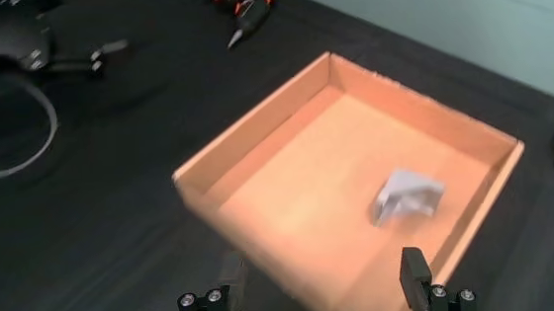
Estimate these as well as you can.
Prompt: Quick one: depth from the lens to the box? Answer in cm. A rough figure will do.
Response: 36 cm.

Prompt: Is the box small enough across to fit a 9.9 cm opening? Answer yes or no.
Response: No.

